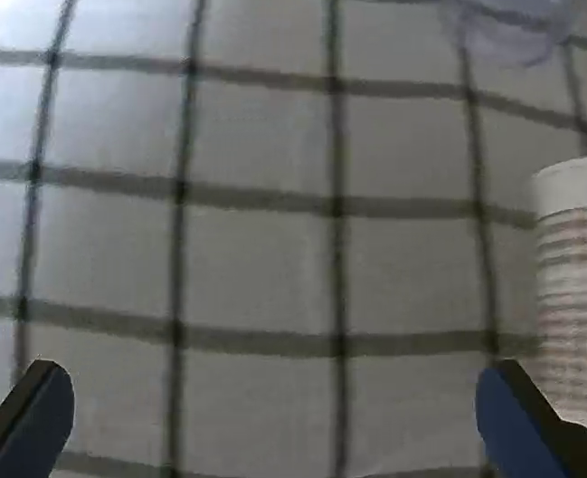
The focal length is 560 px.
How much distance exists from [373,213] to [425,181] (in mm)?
27

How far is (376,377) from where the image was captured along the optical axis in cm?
19.9

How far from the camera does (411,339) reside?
20.4 cm

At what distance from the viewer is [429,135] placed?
0.743 feet

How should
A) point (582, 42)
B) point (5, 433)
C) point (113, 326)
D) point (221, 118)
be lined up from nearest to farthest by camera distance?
point (5, 433) < point (113, 326) < point (221, 118) < point (582, 42)

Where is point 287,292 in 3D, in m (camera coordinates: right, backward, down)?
(-0.002, -0.204, 0.020)

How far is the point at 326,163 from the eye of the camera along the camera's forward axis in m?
0.22

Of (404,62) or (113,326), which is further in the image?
(404,62)

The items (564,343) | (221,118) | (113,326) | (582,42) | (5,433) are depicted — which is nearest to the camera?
(5,433)

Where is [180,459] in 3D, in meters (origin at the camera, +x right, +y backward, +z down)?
(-0.040, -0.185, 0.079)

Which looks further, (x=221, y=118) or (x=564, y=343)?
(x=221, y=118)

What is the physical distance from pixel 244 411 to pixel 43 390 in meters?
0.11

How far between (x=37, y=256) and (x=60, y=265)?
0.01 metres

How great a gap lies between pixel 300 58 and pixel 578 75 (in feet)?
0.46

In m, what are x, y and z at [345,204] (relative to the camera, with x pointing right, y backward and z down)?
(0.020, -0.215, -0.013)

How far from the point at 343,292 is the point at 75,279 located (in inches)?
3.94

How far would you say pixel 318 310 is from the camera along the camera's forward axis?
20.3 cm

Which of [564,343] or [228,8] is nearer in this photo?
[564,343]

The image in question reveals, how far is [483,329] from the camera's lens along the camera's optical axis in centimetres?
20.8

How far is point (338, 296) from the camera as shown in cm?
20.5

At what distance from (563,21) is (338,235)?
0.13 metres

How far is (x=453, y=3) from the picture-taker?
0.728 feet

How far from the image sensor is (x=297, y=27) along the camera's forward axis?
23.3 cm
